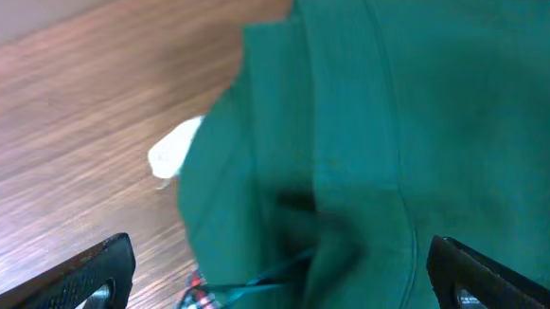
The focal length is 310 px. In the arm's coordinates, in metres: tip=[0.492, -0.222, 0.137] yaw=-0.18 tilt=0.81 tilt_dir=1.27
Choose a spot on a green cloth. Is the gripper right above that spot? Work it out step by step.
Green cloth: at (350, 118)
Spot straight below the gripper: (273, 252)
Gap right in the image ≈ 0.038 m
Gap up in the image ≈ 0.066 m
Image right, in the arm's axes = (cos(yaw), sin(yaw)) = (cos(-0.18), sin(-0.18)) = (0.984, -0.179)
Image up, in the arm's axes = (-sin(yaw), cos(yaw)) = (0.179, 0.984)
Move = gap right × image right + gap up × image up = 0.038 × (0.984, -0.179) + 0.066 × (0.179, 0.984) = (0.049, 0.058) m
Target = tip + move = (0.492, -0.222) + (0.049, 0.058) = (0.541, -0.164) m
Length of the move = √(0.049² + 0.058²) = 0.076 m
Lined up (within 0.02 m)? 0.076 ≥ 0.02, so no
